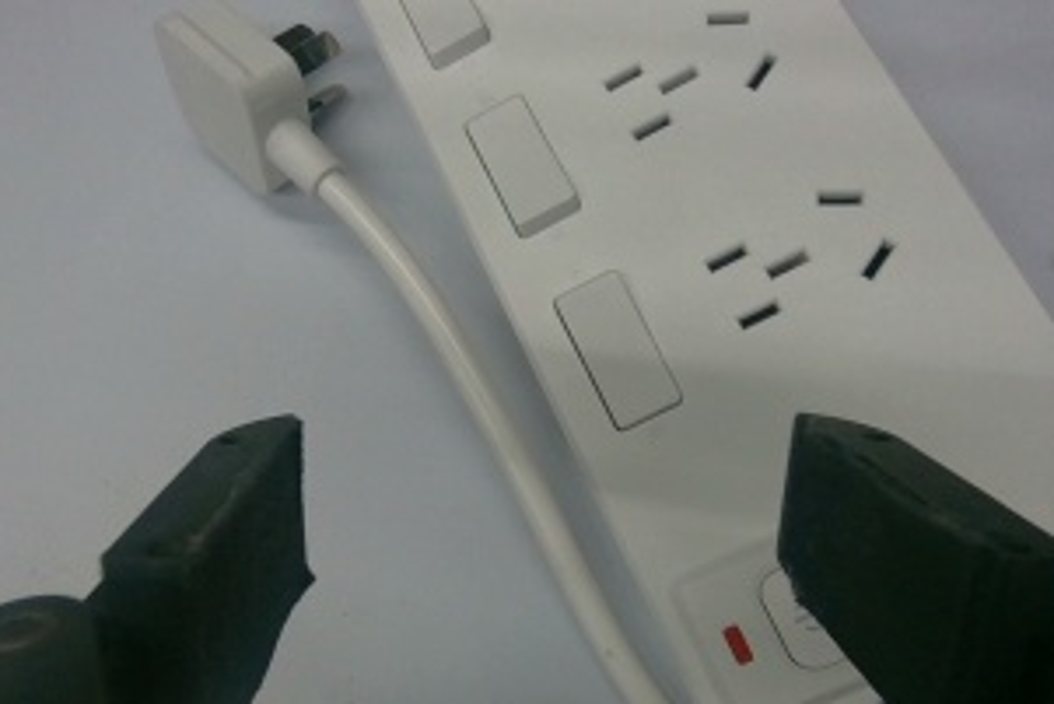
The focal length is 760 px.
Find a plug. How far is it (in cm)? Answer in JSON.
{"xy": [236, 71], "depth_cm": 16.2}
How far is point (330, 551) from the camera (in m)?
0.179
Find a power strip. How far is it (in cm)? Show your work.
Pixel: (751, 271)
Edge pixels: (550, 396), (967, 196)
Apparent size = √((967 − 550)² + (396 − 196)²) = 462 px
Physical size ≈ 8.4 cm
Depth = focal length × physical size / apparent size = 760 × 8.4 / 462 = 13.8 cm
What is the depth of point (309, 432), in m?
0.185
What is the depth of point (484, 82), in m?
0.161
